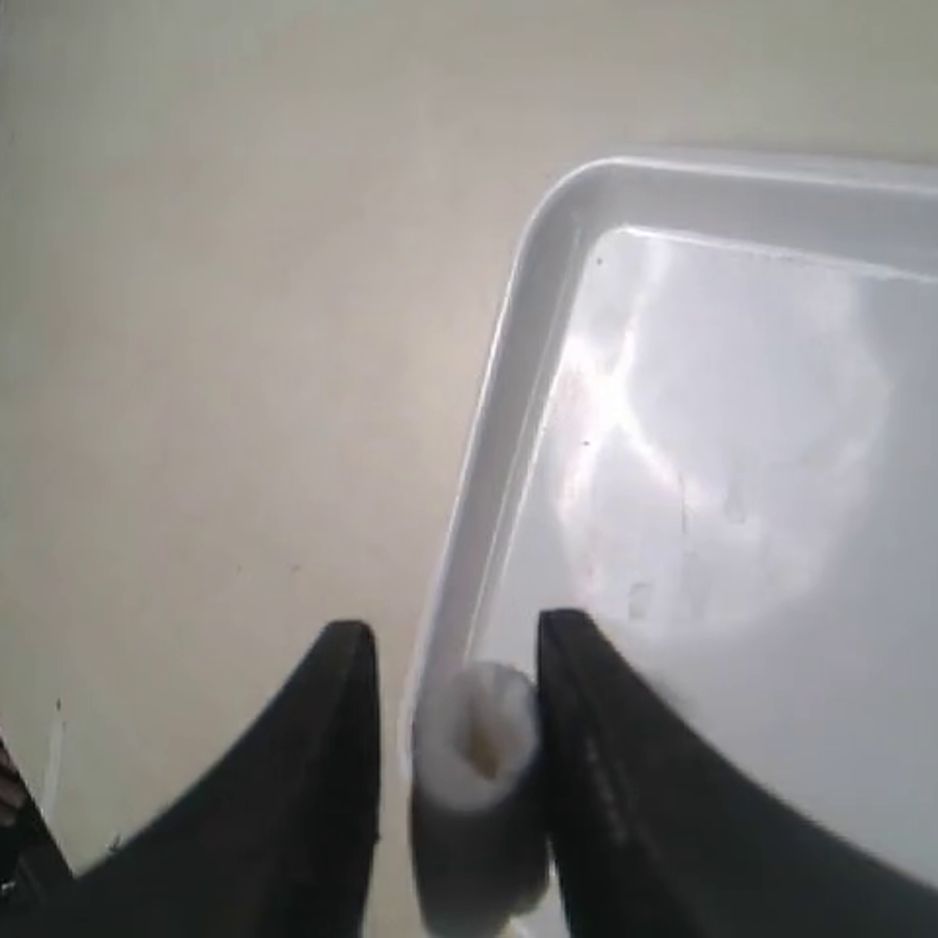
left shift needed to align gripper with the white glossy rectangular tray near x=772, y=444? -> nope
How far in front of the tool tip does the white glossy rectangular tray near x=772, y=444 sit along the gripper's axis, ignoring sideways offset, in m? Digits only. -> 0.087
